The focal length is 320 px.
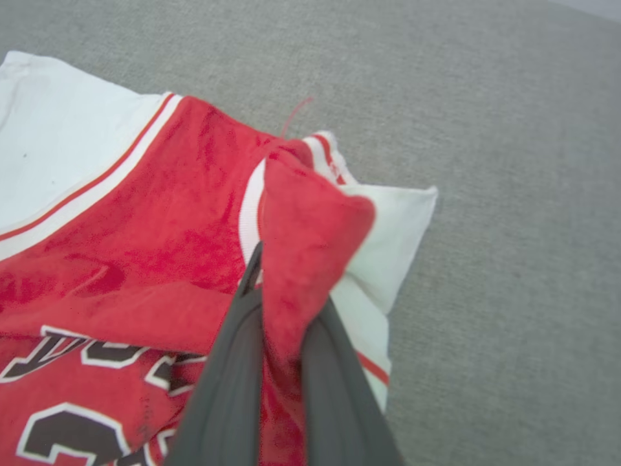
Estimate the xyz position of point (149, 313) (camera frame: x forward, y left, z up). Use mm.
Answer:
(120, 64, -32)

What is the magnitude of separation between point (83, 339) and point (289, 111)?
0.159m

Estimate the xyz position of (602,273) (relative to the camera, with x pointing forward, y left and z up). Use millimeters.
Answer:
(178, -156, -22)

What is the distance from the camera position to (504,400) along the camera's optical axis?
152 mm

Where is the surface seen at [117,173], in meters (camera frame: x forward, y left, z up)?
(0.162, 0.105, 0.033)

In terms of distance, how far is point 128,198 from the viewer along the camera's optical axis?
0.156 m

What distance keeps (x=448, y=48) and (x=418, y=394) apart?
0.221 metres

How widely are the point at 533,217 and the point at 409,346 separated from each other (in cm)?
10.2

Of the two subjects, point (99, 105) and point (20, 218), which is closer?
point (20, 218)

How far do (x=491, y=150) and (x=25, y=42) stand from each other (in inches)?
12.52

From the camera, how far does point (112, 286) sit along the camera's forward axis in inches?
5.55

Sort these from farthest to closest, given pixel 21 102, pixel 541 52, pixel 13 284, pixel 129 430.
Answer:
1. pixel 541 52
2. pixel 21 102
3. pixel 13 284
4. pixel 129 430

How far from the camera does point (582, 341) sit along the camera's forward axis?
0.542ft

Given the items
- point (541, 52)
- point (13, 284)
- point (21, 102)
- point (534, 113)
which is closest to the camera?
point (13, 284)

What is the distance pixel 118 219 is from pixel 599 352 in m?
0.251

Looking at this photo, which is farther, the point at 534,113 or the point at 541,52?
the point at 541,52

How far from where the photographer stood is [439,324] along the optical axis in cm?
15.9

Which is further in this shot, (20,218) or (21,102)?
(21,102)

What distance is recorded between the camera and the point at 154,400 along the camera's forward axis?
0.112 meters

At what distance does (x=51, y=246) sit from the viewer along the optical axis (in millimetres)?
143

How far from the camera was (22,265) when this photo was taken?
0.135 metres

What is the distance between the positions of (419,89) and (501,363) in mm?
162

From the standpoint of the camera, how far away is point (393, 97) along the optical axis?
202mm
